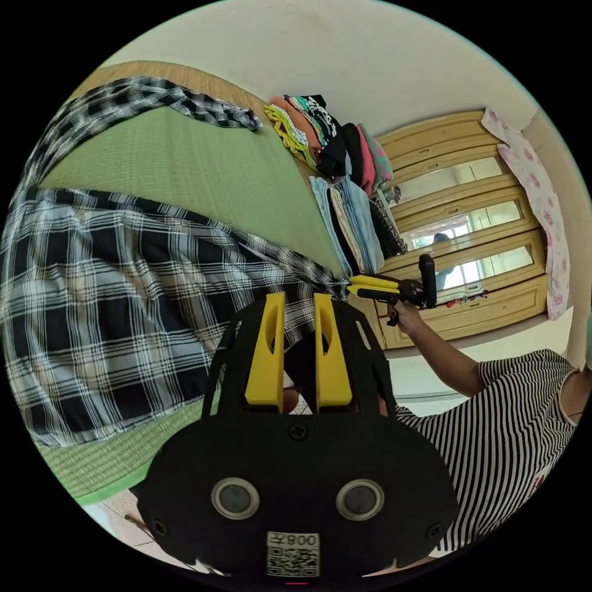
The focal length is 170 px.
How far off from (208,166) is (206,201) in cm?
10.6

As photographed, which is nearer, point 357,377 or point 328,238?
point 357,377

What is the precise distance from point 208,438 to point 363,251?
761mm

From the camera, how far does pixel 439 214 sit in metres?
1.172

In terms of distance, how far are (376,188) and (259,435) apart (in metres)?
1.443

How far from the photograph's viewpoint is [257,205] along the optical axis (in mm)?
382

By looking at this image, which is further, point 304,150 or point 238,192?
point 304,150

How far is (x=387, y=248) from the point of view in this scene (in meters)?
1.052

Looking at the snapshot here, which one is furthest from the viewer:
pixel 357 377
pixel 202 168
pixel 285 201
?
pixel 285 201

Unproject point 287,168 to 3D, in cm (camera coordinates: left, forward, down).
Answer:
(4.7, 52.3, -47.8)

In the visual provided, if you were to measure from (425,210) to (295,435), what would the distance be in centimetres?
187.3

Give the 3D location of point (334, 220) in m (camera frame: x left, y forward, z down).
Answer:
(-0.140, 0.651, -0.323)

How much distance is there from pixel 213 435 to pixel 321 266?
0.526m

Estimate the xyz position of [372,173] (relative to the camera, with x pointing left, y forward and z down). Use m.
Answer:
(-0.474, 0.889, -0.823)

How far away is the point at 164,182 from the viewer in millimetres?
211

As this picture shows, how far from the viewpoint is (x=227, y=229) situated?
0.300 meters

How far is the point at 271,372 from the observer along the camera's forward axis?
0.235 ft

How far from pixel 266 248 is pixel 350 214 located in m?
0.442

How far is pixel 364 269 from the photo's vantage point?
0.702 meters

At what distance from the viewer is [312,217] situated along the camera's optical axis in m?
0.584

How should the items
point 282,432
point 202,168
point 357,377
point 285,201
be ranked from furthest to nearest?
point 285,201
point 202,168
point 357,377
point 282,432

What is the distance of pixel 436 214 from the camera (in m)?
1.183

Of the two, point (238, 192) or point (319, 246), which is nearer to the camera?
point (238, 192)
